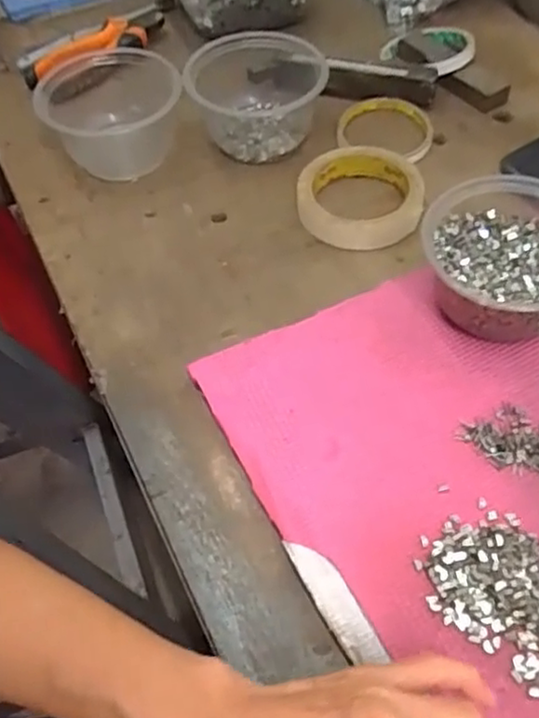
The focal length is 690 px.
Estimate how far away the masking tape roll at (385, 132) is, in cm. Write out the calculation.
Edges: (338, 120), (433, 140)
Actual span ≈ 8.6 cm
Span in the image = √((433 − 338)² + (140 − 120)²) = 97 px
Depth = focal length × actual span / span in the image = 690 × 8.6 / 97 = 61.2 cm
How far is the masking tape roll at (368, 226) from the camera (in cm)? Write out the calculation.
Edges: (296, 199), (424, 199)
Actual span ≈ 10.2 cm
Span in the image = 424 − 296 = 128 px
Depth = focal length × actual span / span in the image = 690 × 10.2 / 128 = 55.0 cm
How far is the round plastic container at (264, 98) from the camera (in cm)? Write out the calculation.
Edges: (182, 76), (328, 76)
Actual span ≈ 12.7 cm
Span in the image = 328 − 182 = 146 px
Depth = focal length × actual span / span in the image = 690 × 12.7 / 146 = 60.0 cm
